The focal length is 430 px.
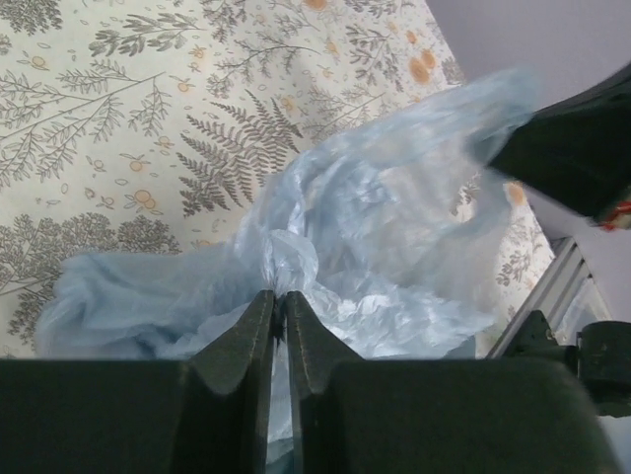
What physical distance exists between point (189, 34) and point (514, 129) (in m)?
0.280

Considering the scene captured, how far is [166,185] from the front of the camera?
1.051ft

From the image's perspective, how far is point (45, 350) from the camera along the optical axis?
0.775ft

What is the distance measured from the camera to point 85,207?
28.0 cm

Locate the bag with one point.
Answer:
(361,237)

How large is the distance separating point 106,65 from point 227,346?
1.007ft

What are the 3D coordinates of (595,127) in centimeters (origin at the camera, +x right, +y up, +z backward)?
(15.1, 5.9, -23.7)

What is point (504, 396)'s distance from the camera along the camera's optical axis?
0.033 m

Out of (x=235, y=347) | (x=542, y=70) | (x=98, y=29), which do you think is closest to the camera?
(x=235, y=347)

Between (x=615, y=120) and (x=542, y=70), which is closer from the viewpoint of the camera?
(x=615, y=120)

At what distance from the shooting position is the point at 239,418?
0.224 ft

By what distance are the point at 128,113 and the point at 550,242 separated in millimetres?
697

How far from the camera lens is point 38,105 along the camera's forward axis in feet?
0.911

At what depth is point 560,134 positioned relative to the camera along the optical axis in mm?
248

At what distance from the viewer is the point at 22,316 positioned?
9.51 inches

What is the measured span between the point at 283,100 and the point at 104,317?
27.1 cm

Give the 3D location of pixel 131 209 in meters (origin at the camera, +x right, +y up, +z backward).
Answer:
(-0.134, 0.020, -0.299)

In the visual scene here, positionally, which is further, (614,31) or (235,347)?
(614,31)
